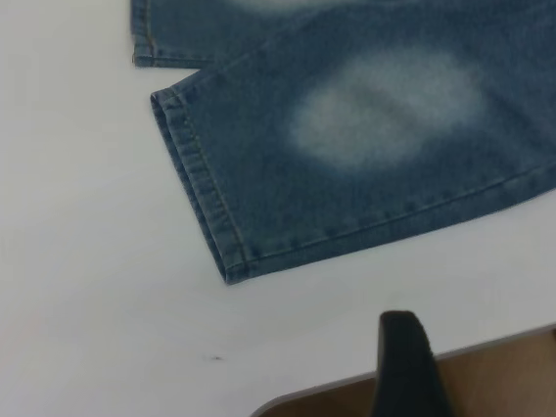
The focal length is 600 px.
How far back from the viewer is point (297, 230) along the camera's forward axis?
0.402 metres

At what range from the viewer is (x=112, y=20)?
474 millimetres

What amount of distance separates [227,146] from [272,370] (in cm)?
15.8

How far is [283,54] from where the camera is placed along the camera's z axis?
17.84 inches

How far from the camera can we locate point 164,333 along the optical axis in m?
0.384

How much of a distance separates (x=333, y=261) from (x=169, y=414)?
5.49 inches

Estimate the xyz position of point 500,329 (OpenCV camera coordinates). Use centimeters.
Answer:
(14.3, 7.8, 38.3)

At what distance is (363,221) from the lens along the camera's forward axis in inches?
15.96

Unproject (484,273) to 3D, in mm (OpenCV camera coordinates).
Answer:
(137, 43, 396)

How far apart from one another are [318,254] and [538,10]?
264 millimetres

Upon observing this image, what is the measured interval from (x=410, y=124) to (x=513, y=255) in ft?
0.381

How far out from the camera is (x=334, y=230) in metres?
0.403

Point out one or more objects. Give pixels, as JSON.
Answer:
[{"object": "brown floor", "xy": [525, 396]}]

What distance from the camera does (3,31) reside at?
1.546 ft

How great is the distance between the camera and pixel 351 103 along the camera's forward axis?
1.438ft
